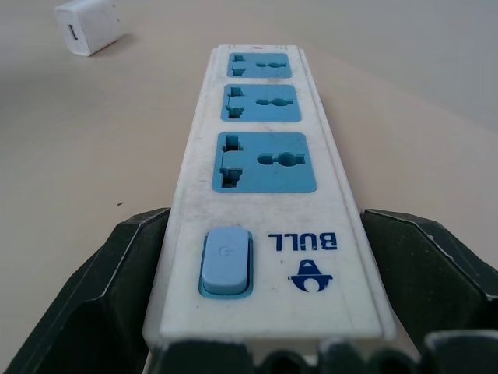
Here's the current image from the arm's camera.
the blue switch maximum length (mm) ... 16
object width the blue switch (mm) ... 10
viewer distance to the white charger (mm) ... 220
